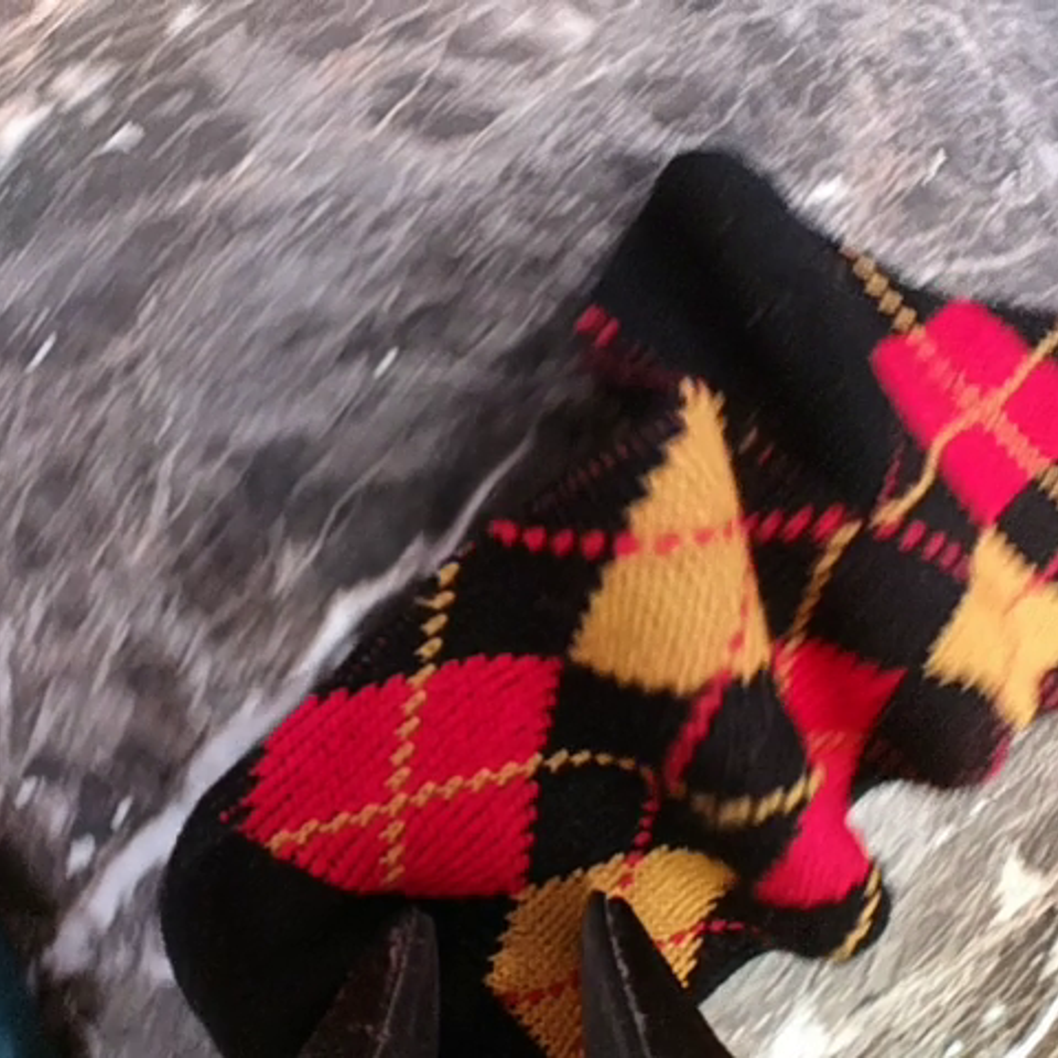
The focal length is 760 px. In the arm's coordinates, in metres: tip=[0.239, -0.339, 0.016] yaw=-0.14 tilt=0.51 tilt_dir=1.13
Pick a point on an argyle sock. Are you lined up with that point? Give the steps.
Argyle sock: pixel (880, 527)
Spot straight below the gripper: (509, 926)
Offset right in the image ~ 0.049 m
Offset up in the image ~ 0.051 m
Image right, in the arm's axes = (cos(yaw), sin(yaw)) = (cos(-0.14), sin(-0.14)) = (0.990, -0.140)
Image up, in the arm's axes = (-sin(yaw), cos(yaw)) = (0.140, 0.990)
Move = offset right * image right + offset up * image up = 0.049 * (0.990, -0.140) + 0.051 * (0.140, 0.990) = (0.056, 0.044) m
Target = tip + move = (0.239, -0.339) + (0.056, 0.044) = (0.295, -0.295) m
Length of the move = sqrt(0.056**2 + 0.044**2) = 0.071 m
Lined up (within 0.02 m)? 0.071 >= 0.02, so no
